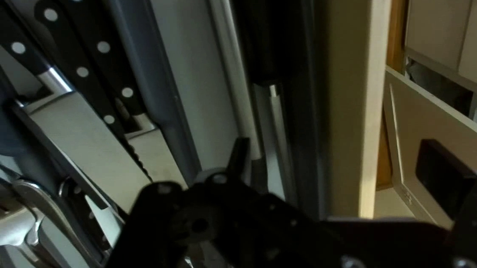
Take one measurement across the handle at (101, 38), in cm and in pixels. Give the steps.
Actual size: about 2.2 cm
Opposite edges: (86, 49), (114, 31)
Size in pixels = sqrt((114 - 86)^2 + (49 - 31)^2) = 33 px
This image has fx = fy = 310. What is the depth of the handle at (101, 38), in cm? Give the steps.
Depth = focal length * actual size / size in pixels = 310 * 2.2 / 33 = 20.7 cm
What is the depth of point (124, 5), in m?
0.198
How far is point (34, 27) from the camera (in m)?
0.206
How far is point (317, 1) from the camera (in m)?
0.225
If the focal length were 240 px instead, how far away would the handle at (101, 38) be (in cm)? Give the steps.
Depth = focal length * actual size / size in pixels = 240 * 2.2 / 33 = 16.0 cm
